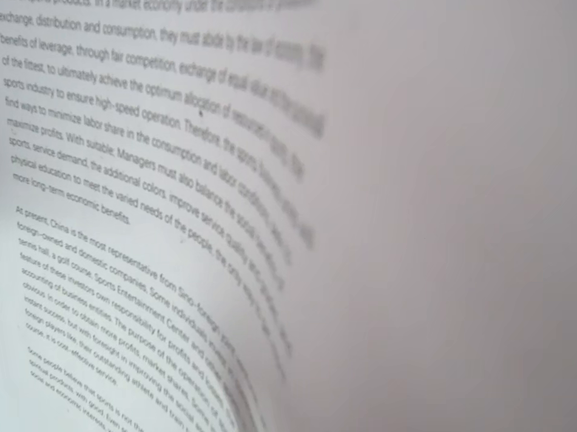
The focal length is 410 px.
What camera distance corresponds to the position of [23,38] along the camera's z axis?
0.401 ft

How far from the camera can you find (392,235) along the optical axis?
0.084 meters

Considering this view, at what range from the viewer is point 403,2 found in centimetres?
7.6

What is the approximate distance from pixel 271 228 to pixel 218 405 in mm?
58

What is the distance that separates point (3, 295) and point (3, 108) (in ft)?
0.273

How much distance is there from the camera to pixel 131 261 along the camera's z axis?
120mm

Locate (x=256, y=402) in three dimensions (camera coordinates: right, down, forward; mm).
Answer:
(-9, 48, 110)

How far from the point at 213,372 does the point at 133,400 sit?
0.148 ft

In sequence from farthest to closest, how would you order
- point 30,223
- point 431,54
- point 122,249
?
1. point 30,223
2. point 122,249
3. point 431,54

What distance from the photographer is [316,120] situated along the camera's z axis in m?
0.084

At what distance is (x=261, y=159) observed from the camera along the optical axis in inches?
3.59

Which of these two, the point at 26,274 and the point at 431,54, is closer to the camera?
the point at 431,54

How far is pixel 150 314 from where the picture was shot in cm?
12.3

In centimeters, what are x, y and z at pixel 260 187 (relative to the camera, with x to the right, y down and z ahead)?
(-0.7, -0.6, 9.3)

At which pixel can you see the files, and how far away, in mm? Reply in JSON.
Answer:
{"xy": [451, 189], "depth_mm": 79}

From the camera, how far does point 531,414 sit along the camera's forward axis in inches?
3.24

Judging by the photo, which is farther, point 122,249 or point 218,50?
point 122,249

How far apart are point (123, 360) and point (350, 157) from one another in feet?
0.344
